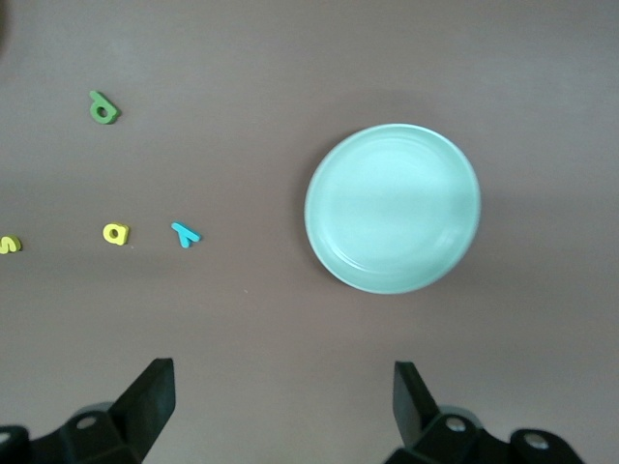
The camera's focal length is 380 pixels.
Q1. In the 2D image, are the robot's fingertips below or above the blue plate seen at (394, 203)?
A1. Below

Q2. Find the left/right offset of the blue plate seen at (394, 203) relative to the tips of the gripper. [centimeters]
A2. 11.0 cm to the right

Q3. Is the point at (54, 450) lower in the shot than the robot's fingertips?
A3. Yes

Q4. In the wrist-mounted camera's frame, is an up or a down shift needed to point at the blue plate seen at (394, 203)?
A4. Up

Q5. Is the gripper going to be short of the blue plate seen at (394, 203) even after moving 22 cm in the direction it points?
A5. Yes

